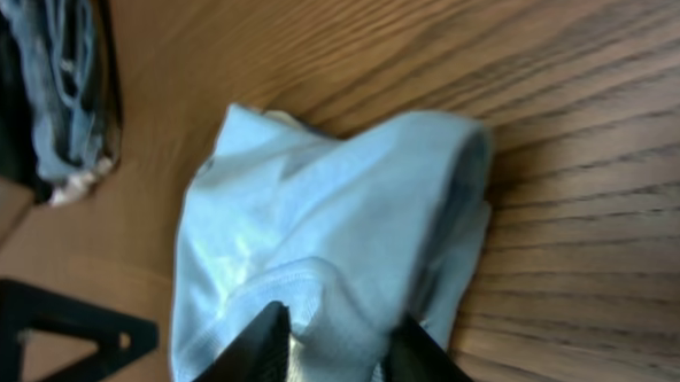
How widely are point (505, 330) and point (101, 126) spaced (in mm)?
459

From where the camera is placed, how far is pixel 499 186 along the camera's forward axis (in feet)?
0.430

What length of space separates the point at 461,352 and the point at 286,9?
0.195 m

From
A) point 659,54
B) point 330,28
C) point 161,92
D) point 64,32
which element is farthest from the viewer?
point 64,32

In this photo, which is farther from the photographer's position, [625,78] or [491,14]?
[491,14]

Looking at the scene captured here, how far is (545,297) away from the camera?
12.2 centimetres

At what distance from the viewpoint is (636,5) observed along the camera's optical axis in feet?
0.337

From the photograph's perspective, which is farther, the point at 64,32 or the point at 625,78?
the point at 64,32

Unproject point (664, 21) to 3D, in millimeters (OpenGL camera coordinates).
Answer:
(86, 45, -99)

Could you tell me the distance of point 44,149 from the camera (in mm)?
426

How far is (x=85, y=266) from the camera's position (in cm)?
59.7

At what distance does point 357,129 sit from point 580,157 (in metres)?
0.092

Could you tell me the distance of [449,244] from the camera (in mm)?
115

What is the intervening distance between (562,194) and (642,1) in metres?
0.057

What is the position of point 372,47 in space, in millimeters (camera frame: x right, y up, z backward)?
(15, 65, -168)

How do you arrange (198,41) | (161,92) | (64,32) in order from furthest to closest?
(64,32)
(161,92)
(198,41)

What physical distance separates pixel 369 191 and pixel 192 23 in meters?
0.271

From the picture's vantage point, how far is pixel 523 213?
12.6 cm

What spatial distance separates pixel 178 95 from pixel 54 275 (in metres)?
0.630

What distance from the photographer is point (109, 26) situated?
46.5 cm

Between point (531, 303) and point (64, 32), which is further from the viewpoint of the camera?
point (64, 32)

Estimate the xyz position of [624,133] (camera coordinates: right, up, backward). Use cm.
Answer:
(8.1, 1.6, -10.6)

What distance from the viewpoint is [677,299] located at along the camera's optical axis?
10.0 cm
